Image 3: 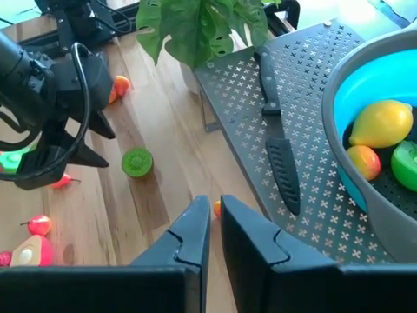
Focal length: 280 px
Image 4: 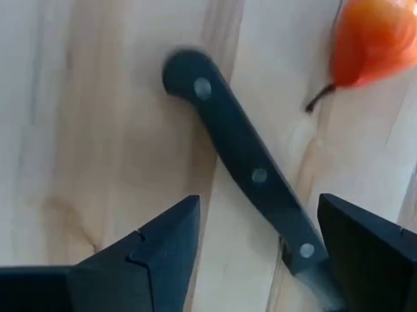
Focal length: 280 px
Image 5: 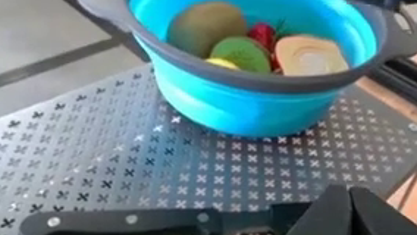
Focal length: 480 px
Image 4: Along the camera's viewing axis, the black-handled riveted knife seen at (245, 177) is 107 mm out.
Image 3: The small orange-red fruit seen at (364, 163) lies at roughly 250 mm from the camera.
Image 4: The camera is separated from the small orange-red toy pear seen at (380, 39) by 82 mm.
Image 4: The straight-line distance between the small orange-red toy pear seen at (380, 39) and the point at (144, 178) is 101 mm.
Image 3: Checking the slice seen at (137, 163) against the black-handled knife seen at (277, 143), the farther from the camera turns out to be the slice.
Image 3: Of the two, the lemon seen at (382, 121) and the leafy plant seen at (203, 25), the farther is the leafy plant.
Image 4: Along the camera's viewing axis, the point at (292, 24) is 106 mm out.
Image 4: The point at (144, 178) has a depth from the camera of 121 mm.
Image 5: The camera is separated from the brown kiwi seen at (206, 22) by 378 mm.
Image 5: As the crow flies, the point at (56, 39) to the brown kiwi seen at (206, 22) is 1936 mm.
